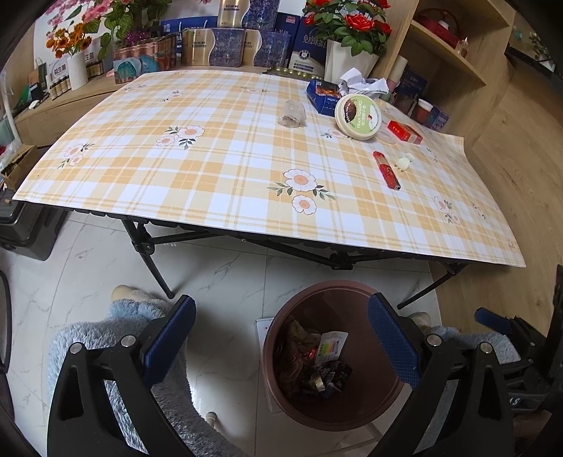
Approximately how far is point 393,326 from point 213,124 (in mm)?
330

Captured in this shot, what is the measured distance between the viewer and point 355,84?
0.319m

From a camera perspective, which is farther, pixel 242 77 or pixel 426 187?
pixel 242 77

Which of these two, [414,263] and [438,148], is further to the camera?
[414,263]

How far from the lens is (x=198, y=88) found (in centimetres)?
37.5

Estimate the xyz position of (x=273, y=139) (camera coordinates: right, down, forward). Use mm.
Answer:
(-9, -136, 290)

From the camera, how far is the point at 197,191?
207 mm

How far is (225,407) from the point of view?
1.461ft

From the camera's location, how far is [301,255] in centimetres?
37.2

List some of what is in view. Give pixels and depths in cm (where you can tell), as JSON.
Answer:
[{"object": "round green-lidded tub", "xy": [358, 116], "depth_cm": 31.9}, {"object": "blue pouch", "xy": [322, 94]}, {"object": "red packet", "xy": [404, 132], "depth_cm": 41.0}, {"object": "red lighter", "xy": [386, 169], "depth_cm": 29.5}, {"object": "checked tablecloth", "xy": [210, 175], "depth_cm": 22.4}, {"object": "clear crumpled bag", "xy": [291, 113]}]

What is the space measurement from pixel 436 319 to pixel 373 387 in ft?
2.152

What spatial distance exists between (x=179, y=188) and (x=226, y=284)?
1.655ft

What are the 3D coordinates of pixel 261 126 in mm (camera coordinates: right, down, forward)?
(-29, -166, 306)

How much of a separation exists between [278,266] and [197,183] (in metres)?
0.553

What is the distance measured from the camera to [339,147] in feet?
1.039

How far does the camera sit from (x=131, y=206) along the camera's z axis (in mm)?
180

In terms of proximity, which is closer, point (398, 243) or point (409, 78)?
point (398, 243)

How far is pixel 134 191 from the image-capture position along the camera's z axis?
0.192 meters
